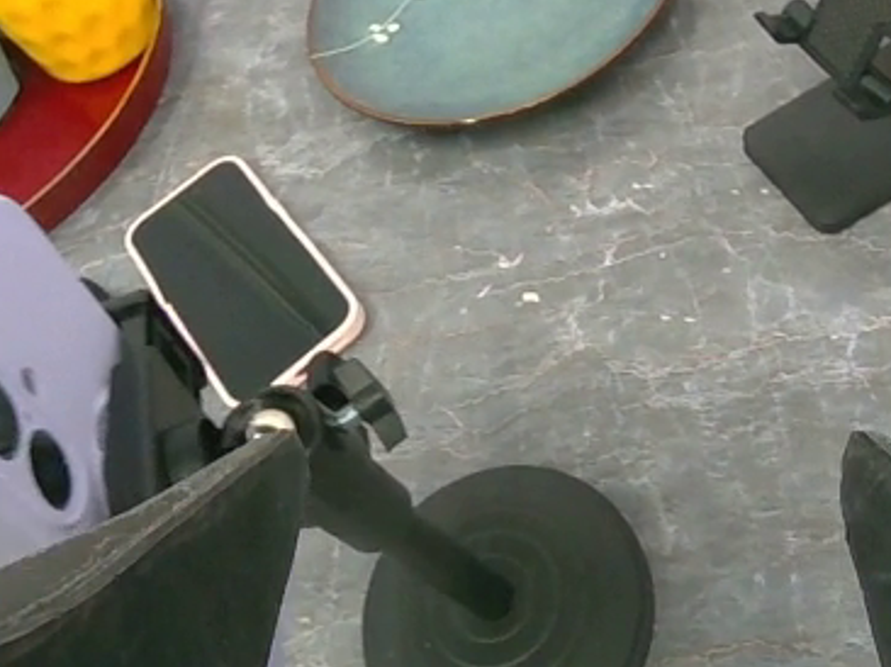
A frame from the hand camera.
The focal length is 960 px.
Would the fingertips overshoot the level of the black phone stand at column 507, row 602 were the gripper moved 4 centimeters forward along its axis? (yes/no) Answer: No.
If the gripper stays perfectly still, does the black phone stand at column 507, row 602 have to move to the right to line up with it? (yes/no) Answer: Yes.
